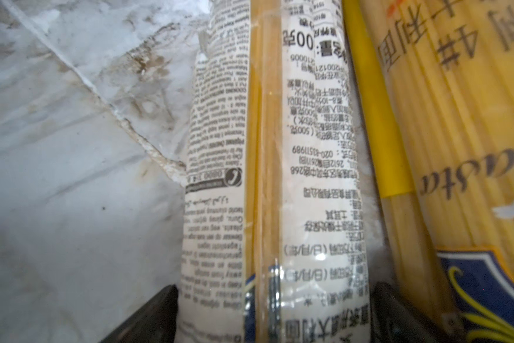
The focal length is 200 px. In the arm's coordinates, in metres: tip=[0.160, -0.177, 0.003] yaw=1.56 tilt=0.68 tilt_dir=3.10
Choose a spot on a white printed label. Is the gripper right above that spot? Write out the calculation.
White printed label: at (325, 292)
Spot straight below the gripper: (276, 299)
Error right in the image ≈ 0.016 m
Error up in the image ≈ 0.010 m
Image right, in the arm's axes = (cos(yaw), sin(yaw)) = (cos(1.56), sin(1.56)) = (0.011, 1.000)
Image up, in the arm's axes = (-sin(yaw), cos(yaw)) = (-1.000, 0.011)
Move = error right * image right + error up * image up = 0.016 * (0.011, 1.000) + 0.010 * (-1.000, 0.011) = (-0.010, 0.016) m
New position = tip + move = (0.160, -0.177) + (-0.010, 0.016) = (0.150, -0.161) m
Length of the move = sqrt((-0.010)^2 + 0.016^2) = 0.019 m
Lined up (within 0.02 m)? 0.019 < 0.02, so yes
